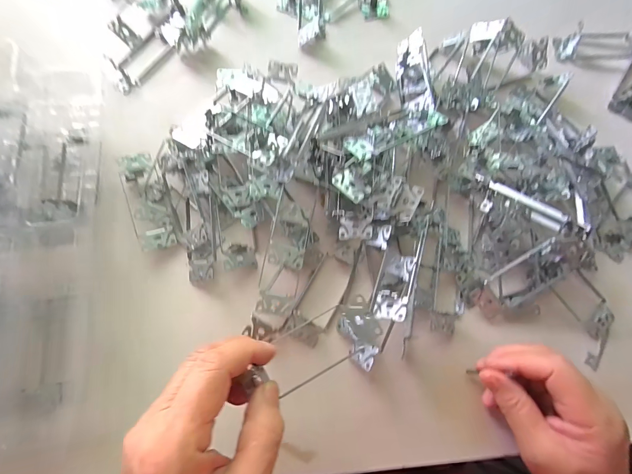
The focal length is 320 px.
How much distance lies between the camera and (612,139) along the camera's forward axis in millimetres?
363

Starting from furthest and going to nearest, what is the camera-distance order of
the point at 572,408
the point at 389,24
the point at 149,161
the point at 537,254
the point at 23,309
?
the point at 389,24
the point at 149,161
the point at 537,254
the point at 23,309
the point at 572,408

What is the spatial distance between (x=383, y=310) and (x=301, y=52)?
32.4 cm

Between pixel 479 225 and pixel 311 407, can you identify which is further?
pixel 479 225

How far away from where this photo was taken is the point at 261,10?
1.372 ft

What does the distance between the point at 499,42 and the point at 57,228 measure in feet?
1.626

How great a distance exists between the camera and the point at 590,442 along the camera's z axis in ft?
0.743

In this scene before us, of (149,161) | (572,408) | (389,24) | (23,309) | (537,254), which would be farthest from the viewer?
(389,24)

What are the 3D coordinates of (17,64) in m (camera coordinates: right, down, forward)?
(-0.266, -0.154, 0.288)

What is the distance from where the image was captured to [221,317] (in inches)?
12.88

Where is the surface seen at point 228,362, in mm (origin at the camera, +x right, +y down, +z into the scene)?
(-50, 72, 185)

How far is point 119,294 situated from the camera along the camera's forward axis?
1.052 feet

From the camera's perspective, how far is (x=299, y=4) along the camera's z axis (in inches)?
16.33

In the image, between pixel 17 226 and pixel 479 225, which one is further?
pixel 479 225

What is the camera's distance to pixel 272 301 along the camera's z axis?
29.6 centimetres

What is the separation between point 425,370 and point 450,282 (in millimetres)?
88

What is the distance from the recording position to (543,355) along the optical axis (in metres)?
0.253

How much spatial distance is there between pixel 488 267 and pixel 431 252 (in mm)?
58

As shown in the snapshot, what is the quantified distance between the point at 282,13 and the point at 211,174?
0.788 ft

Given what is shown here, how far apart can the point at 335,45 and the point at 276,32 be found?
0.249 ft

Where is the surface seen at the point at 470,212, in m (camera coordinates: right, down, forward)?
(0.165, -0.026, 0.345)

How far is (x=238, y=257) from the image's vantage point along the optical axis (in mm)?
324
